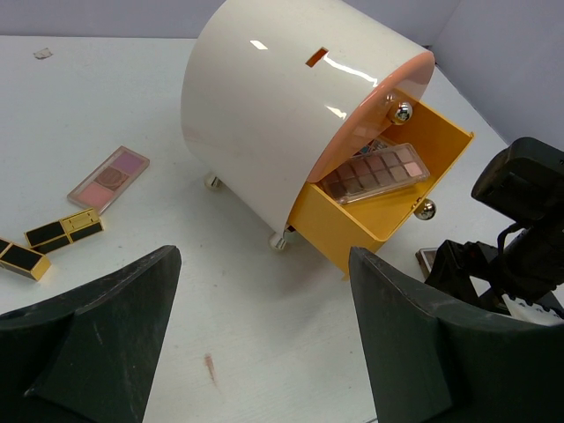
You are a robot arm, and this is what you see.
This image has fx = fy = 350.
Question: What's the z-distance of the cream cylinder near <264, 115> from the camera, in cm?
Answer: Roughly 30.0 cm.

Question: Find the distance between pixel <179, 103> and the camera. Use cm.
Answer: Roughly 56.3 cm.

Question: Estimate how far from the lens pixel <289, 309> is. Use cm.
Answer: Roughly 41.1 cm.

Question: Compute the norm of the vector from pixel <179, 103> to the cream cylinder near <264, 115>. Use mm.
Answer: Roughly 317 mm.

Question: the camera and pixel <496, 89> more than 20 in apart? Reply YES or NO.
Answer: YES.

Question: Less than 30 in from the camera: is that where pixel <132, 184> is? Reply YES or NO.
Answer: YES.

